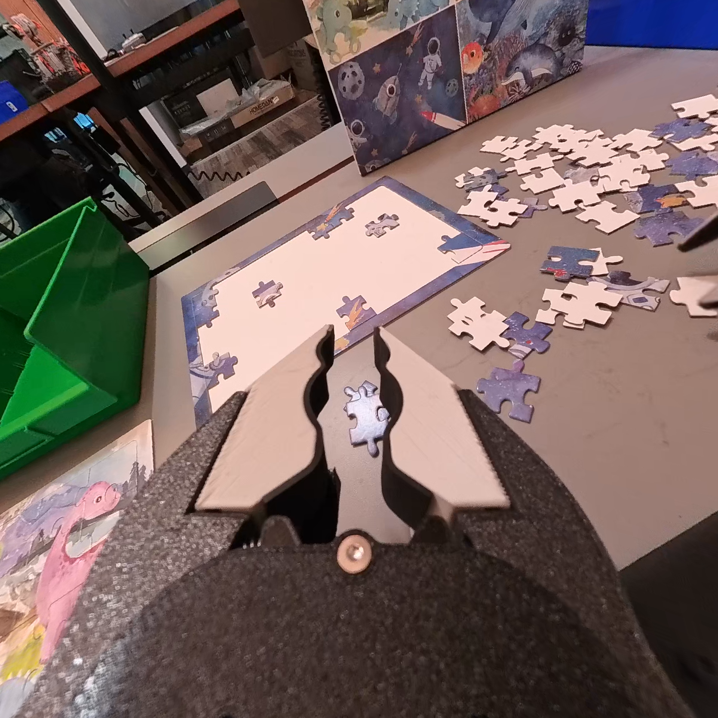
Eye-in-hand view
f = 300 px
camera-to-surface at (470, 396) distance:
9.2 cm
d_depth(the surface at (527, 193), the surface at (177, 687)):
24.4 cm
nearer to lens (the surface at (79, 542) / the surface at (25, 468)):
the surface at (79, 542)
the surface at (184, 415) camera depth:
26.1 cm
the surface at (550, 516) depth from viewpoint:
6.1 cm
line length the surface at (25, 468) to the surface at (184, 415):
17.6 cm
